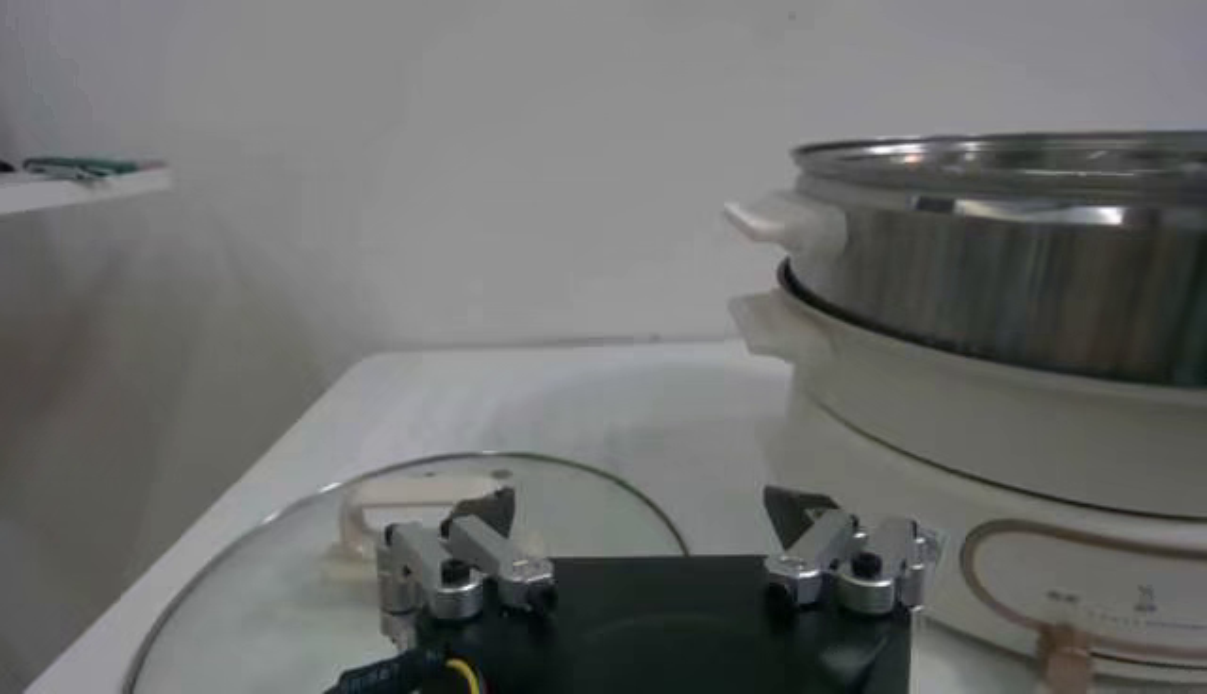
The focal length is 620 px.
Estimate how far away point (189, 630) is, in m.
0.322
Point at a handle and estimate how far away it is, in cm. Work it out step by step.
Position in the image: (781, 330)
Edge pixels: (762, 353), (796, 310)
Span in the image = √((796 - 762)² + (353 - 310)²) = 55 px
Physical span ≈ 3.0 cm
Depth = focal length · physical span / span in the image = 620 · 3.0 / 55 = 33.8 cm
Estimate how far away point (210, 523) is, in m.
0.413
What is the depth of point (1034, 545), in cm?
25.6
